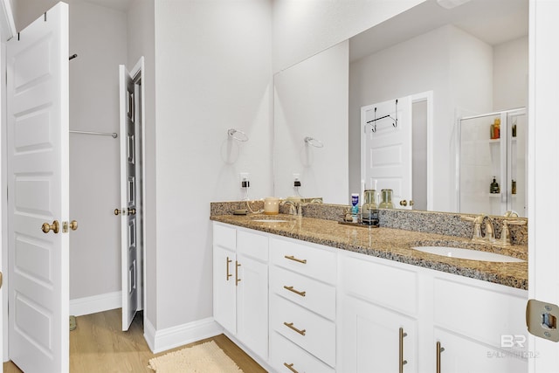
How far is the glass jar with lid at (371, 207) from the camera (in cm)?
197.6
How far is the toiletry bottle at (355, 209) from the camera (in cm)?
210.9
